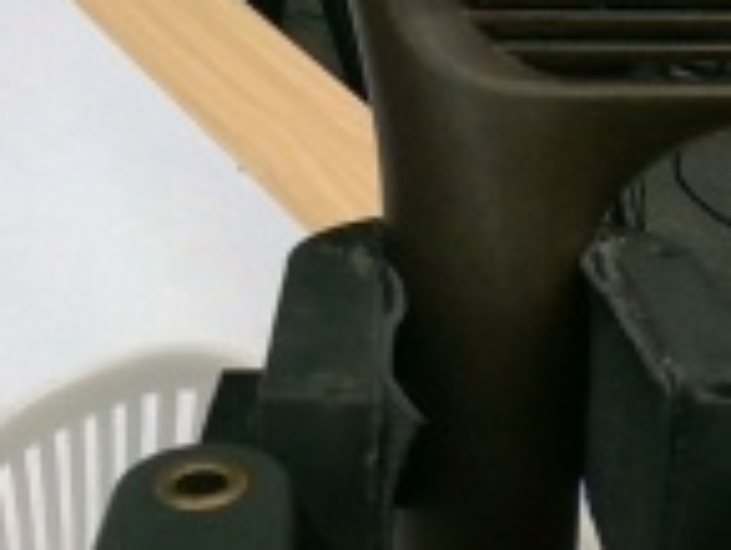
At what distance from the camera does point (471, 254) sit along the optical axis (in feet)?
0.299

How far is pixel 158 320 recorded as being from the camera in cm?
36.4

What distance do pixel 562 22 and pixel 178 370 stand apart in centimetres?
16.0

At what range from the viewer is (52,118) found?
1.401 feet

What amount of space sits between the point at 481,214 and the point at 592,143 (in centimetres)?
1.1

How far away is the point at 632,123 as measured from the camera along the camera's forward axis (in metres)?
0.090

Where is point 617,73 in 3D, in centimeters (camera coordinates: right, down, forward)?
(2.2, -1.7, 9.3)

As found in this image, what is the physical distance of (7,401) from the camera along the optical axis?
1.080 ft

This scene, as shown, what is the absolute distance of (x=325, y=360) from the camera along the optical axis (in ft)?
0.258

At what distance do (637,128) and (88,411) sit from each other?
0.540 feet

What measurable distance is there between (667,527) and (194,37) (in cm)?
47.0

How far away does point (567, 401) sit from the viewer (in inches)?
3.69

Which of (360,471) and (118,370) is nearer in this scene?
(360,471)

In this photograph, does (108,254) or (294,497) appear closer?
(294,497)

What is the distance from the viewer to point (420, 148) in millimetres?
92

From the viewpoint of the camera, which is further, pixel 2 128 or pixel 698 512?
pixel 2 128

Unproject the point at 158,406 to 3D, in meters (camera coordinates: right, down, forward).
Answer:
(-0.044, 0.028, 0.238)

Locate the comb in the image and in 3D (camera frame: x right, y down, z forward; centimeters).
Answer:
(536, 2), at (1.4, -2.3, 9.1)
